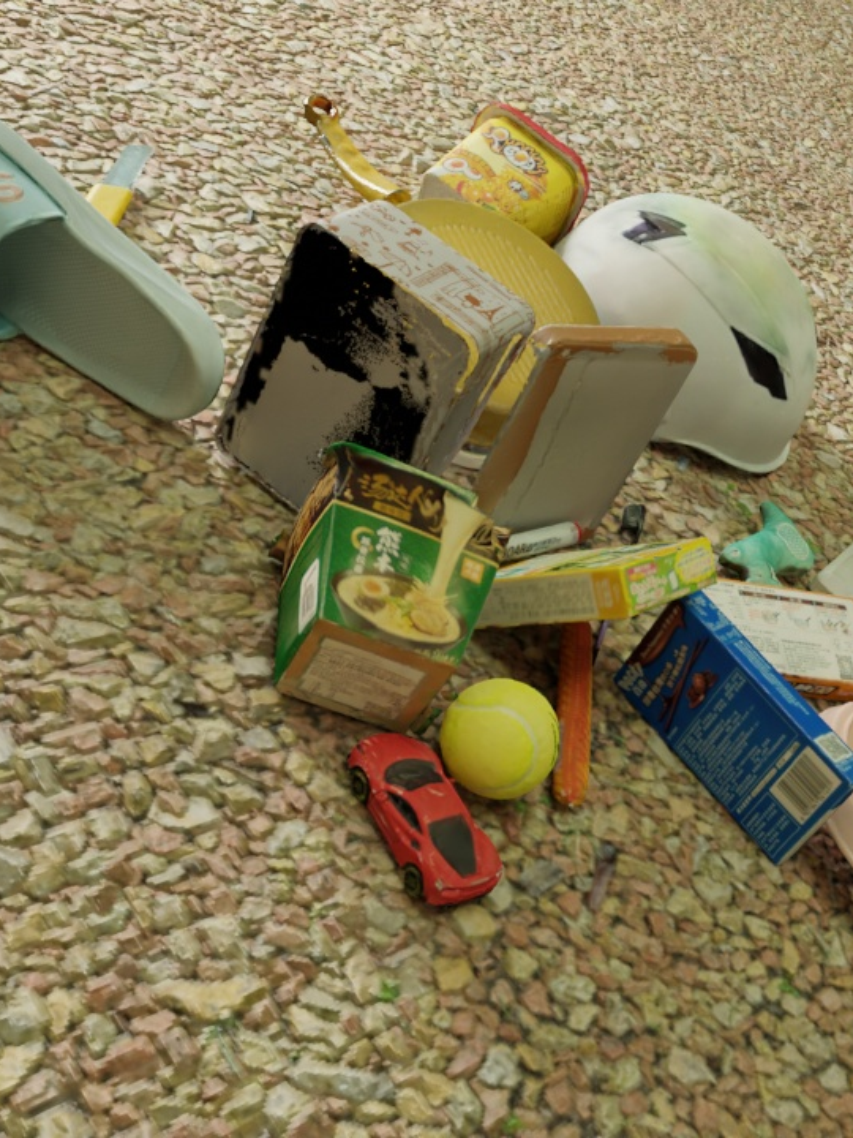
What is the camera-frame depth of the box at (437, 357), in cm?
88.9
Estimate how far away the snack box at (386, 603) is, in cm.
79.2
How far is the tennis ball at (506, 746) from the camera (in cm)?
78.9
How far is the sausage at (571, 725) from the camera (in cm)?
87.1
